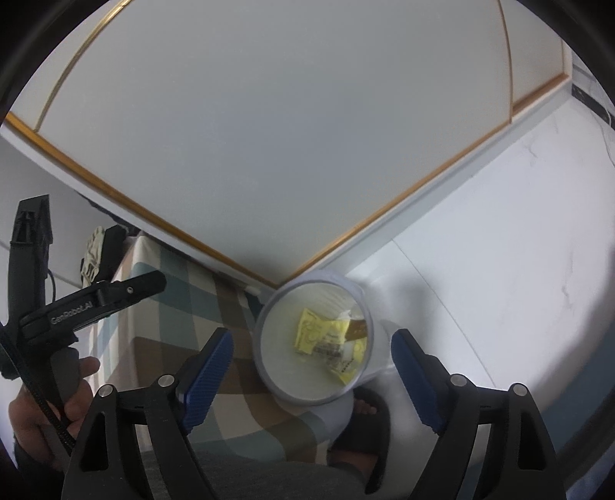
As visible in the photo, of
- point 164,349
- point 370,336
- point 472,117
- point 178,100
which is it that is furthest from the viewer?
point 472,117

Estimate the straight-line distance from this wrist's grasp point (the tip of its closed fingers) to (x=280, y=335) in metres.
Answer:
0.30

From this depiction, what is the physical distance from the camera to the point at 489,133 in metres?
0.40

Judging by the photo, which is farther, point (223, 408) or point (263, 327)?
point (263, 327)

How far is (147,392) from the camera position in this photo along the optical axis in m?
0.06

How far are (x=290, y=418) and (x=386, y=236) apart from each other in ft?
1.47

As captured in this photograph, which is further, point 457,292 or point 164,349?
point 457,292

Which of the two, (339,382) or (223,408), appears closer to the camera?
(223,408)

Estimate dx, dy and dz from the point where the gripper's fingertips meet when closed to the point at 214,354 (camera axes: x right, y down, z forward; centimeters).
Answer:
(-4.3, 0.1, -3.9)

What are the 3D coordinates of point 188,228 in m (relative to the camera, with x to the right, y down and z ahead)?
(-0.187, -0.057, 0.318)

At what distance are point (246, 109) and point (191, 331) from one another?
30.2 cm

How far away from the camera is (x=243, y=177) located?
0.30 meters

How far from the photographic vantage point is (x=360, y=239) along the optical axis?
1.700 ft

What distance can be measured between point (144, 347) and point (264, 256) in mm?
272

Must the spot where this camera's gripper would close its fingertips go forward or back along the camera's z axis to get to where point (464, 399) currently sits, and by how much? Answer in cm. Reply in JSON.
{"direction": "back", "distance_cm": 7.0}

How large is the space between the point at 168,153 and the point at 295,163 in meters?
0.18

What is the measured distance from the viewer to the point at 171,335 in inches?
10.22

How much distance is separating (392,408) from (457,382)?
45.9 cm

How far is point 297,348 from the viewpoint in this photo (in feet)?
1.45

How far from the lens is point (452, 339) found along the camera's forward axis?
0.43 metres

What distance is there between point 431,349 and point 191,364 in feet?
1.61

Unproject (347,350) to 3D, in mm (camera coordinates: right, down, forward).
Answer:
(74, 182, 489)

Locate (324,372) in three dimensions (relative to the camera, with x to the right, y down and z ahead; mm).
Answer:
(23, 221, 464)

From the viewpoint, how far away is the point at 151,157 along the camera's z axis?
0.21 meters

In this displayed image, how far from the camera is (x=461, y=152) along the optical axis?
0.42m

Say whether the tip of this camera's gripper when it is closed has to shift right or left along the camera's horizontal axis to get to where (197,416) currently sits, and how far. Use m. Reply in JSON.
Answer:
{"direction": "left", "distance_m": 0.044}

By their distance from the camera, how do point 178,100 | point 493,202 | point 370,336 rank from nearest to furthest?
point 178,100, point 370,336, point 493,202
